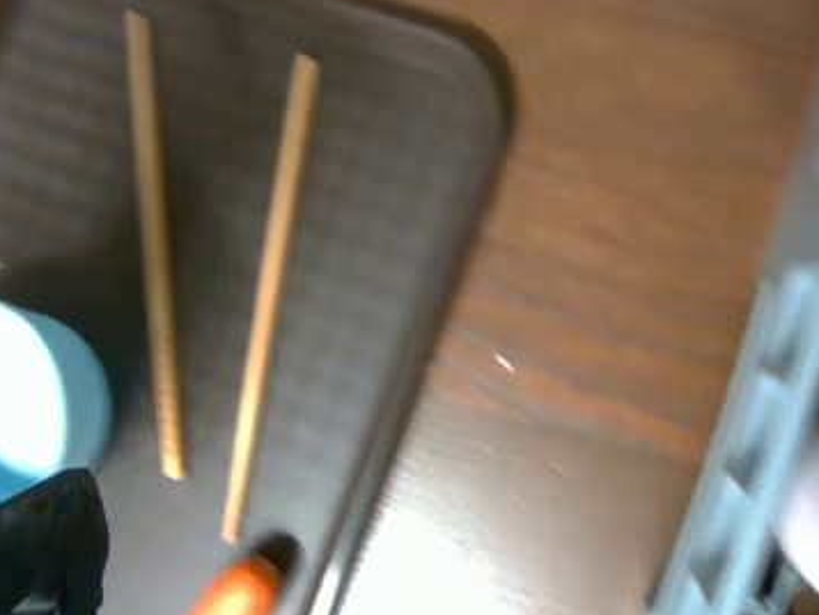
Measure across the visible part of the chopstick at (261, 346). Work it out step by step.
Real span ≈ 24.5 cm
Edges: (230, 542), (307, 57)
Span in the image = √((307 − 230)² + (542 − 57)²) = 491 px
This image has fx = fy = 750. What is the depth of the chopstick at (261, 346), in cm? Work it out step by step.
Distance from the camera = focal length × real span ÷ span in the image = 750 × 24.5 ÷ 491 = 37.4 cm
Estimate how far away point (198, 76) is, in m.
0.388
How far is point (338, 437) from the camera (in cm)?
36.0
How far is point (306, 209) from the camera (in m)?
0.372
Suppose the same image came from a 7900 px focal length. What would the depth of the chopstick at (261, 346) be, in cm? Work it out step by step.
Distance from the camera = focal length × real span ÷ span in the image = 7900 × 24.5 ÷ 491 = 394.2 cm
